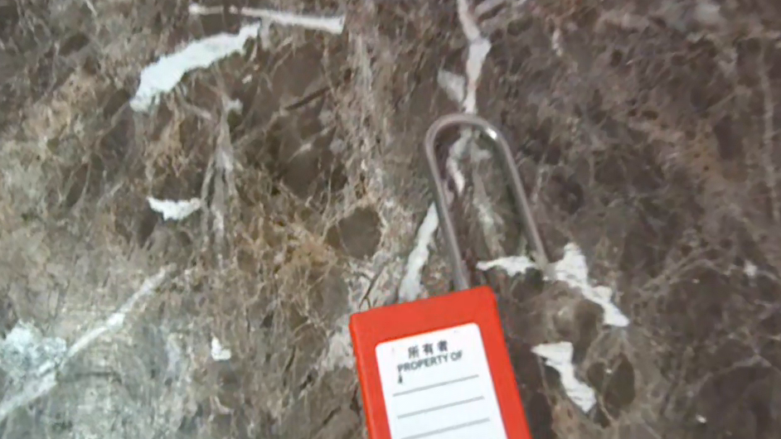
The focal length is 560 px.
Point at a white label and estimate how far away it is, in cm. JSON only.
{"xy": [444, 418], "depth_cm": 13.5}
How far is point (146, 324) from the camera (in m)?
0.162
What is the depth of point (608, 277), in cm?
16.8
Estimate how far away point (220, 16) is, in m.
0.198
